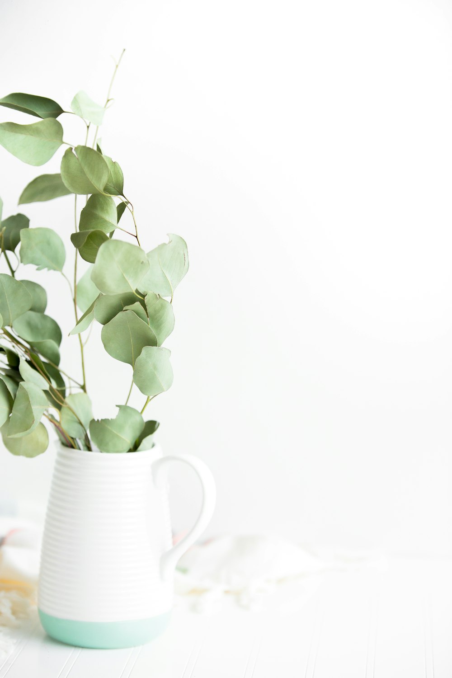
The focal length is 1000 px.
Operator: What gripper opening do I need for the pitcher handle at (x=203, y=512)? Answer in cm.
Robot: approx. 6 cm
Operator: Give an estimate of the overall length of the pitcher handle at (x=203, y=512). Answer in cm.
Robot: approx. 13 cm
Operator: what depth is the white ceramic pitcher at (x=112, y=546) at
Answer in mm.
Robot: approx. 994 mm
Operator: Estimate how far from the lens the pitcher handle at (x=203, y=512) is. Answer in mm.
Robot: approx. 1013 mm
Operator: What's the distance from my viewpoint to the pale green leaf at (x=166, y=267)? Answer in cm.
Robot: approx. 94 cm
